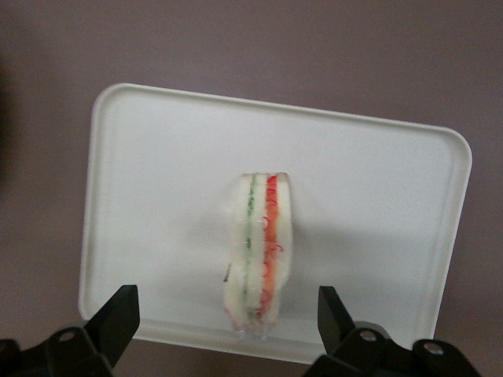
Input: In this image, how far are the gripper's fingertips from the sandwich at x=260, y=251?
Output: 104 mm in a straight line.
Input: In this image, how far are the gripper's fingertips from the tray at x=157, y=173?
Output: 186 mm in a straight line.
